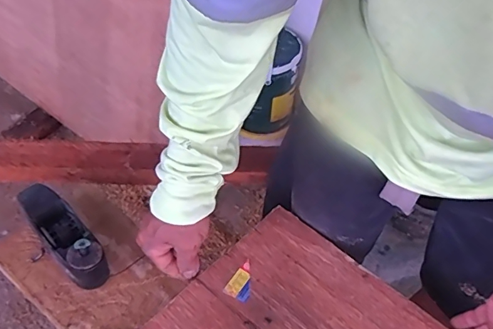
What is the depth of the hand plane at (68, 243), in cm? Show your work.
Edge pixels: (28, 186), (104, 284)
True span: about 14.3 cm
Span in pixels = sqrt((104 - 28)^2 + (284 - 186)^2) = 124 px
Focal length: about 440 px
Depth = focal length * true span / span in pixels = 440 * 14.3 / 124 = 50.7 cm
